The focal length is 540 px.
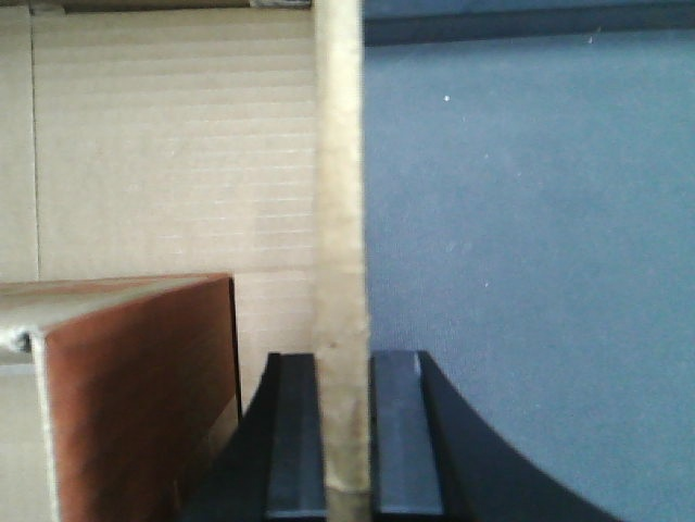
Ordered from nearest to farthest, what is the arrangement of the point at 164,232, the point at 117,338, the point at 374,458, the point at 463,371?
1. the point at 374,458
2. the point at 117,338
3. the point at 164,232
4. the point at 463,371

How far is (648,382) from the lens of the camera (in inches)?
19.06

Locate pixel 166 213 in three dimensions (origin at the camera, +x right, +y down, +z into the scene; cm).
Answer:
(-8.9, -1.5, 26.8)

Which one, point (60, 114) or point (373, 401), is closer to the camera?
point (373, 401)

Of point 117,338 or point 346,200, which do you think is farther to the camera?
point 117,338

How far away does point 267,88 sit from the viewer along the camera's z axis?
0.269 m

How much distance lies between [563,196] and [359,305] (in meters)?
0.555

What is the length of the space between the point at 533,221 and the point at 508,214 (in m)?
0.026

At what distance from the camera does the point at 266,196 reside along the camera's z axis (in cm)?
26.8

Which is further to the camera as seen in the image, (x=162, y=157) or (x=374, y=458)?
(x=162, y=157)

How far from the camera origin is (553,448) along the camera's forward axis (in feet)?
1.539

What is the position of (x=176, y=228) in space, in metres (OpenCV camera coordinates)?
(-0.084, -0.007, 0.267)

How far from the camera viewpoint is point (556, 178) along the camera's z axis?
1.953ft

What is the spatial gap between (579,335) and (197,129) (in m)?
0.401

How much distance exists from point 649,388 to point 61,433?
506 millimetres

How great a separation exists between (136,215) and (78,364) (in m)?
0.173

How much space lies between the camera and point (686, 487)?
1.462 feet

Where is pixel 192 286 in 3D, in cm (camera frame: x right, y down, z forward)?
(-4.8, 1.4, 17.0)

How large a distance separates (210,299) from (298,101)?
0.119 metres

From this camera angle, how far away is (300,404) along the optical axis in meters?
0.093

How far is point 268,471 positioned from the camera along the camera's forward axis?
0.078 m

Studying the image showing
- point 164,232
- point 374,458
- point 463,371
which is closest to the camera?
point 374,458

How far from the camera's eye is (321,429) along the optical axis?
0.086 metres
